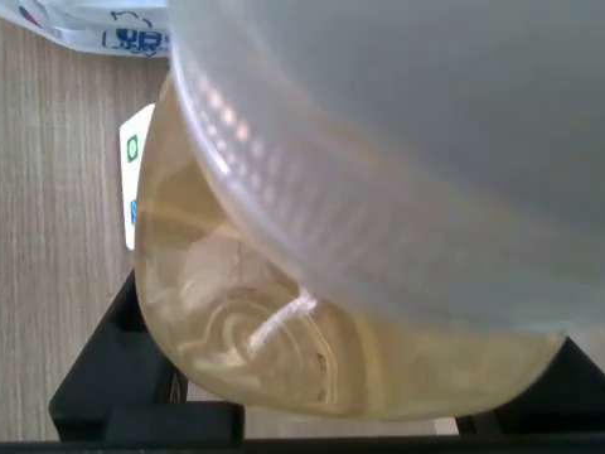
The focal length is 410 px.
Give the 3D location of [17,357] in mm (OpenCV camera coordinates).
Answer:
(-173, 80, 235)

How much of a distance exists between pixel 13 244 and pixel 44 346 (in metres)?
0.068

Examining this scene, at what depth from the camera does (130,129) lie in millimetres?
284

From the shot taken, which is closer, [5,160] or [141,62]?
[5,160]

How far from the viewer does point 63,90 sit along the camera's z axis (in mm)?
280

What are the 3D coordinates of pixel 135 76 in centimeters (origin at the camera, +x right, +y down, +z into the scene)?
(-13.4, -12.1, 31.9)

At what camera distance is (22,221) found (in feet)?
0.816

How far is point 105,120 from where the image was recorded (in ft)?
0.973

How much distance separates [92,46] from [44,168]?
0.090m

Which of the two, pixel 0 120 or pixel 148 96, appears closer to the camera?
pixel 0 120

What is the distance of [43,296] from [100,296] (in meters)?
0.035

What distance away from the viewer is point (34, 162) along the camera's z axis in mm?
260

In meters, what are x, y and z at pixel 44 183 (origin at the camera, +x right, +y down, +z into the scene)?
(-0.173, -0.029, 0.262)

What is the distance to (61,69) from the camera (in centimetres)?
28.0

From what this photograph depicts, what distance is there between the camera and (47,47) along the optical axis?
27.6cm

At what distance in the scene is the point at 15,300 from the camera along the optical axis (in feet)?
0.785

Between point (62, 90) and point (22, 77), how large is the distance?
2.6cm

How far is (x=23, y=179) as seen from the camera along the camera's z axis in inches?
9.96

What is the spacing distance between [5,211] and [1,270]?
3.8 centimetres

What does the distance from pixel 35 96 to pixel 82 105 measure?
31mm

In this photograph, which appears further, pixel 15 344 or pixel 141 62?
pixel 141 62
